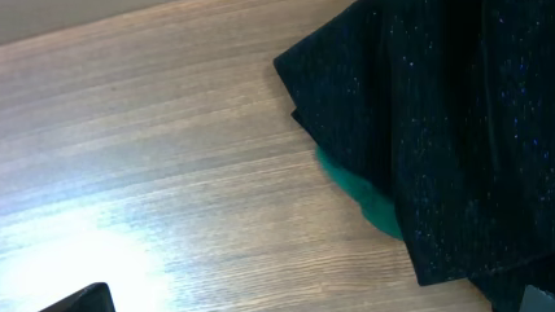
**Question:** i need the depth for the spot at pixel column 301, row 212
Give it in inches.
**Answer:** Roughly 16.9in

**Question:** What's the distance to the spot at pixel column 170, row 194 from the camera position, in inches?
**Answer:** Roughly 18.4in

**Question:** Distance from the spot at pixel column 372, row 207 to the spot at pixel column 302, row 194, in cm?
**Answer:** Roughly 7.3cm

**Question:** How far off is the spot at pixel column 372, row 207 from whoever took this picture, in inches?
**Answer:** Roughly 15.9in

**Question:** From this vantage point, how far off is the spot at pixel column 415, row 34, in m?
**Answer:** Roughly 0.360m

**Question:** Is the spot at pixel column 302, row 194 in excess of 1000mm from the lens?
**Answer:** No

